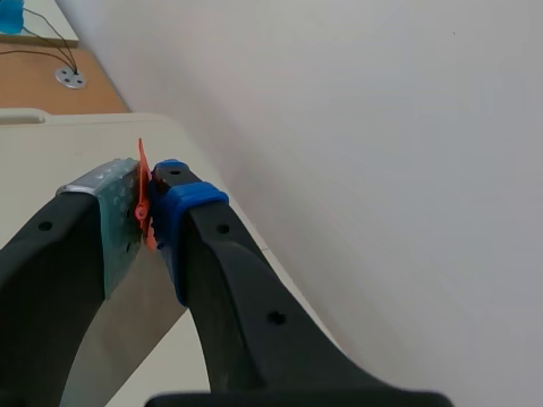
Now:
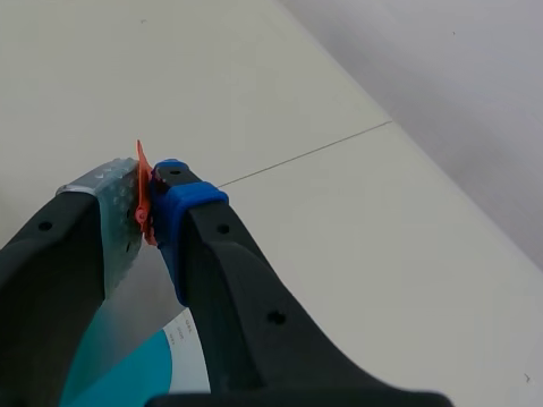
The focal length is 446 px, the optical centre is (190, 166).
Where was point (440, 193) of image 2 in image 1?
hidden
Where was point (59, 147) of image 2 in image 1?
out of view
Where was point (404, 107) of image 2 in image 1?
[290, 229]
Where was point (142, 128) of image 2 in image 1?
hidden
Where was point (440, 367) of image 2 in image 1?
out of view
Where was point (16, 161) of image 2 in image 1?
out of view
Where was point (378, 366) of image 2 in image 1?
out of view
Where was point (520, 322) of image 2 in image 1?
out of view
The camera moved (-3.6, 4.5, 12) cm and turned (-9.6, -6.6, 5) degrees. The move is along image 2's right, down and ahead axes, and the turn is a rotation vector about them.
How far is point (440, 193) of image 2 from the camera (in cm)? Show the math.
Match in image 1: hidden, so can't triangulate
Depth by eye ≈ 41.3 cm
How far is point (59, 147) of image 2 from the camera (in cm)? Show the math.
Match in image 1: out of view, so can't triangulate
Depth by eye ≈ 32.4 cm
